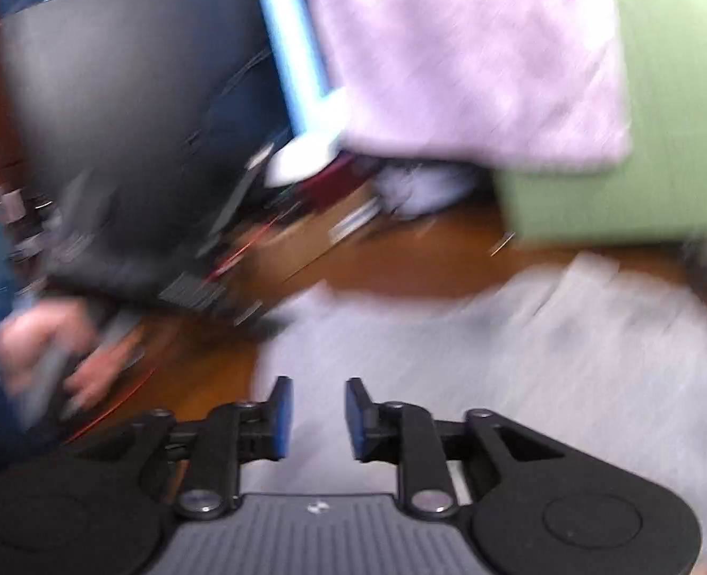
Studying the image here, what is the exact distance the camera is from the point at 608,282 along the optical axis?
0.264 meters

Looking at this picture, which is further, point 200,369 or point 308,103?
point 308,103

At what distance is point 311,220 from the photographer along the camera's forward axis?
1.443ft

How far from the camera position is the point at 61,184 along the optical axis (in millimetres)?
334

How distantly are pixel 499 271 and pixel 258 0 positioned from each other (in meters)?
0.460

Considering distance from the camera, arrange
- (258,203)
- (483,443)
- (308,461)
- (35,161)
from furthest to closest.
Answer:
1. (258,203)
2. (35,161)
3. (308,461)
4. (483,443)

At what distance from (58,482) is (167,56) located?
500mm

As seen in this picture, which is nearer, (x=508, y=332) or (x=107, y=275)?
(x=107, y=275)

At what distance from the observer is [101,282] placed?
214 mm

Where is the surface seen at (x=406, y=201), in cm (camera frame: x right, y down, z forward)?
(6.5, -10.5, 48.1)

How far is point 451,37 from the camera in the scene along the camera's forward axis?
30.5cm

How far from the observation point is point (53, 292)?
210 mm

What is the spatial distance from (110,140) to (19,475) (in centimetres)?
43.6

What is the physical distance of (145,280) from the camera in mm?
223

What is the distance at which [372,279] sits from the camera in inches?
15.36

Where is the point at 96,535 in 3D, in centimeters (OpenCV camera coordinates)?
(-3.6, 3.6, 4.0)

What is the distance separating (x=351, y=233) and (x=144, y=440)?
1.437 feet

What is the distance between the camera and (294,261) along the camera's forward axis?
1.422ft

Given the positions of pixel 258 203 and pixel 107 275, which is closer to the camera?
pixel 107 275

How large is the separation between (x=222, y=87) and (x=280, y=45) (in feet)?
0.309

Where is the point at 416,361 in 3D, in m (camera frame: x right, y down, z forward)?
(0.041, 0.047, 0.252)

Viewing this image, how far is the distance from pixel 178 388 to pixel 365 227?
30.0 centimetres

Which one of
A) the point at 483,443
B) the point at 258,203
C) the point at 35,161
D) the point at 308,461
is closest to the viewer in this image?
the point at 483,443
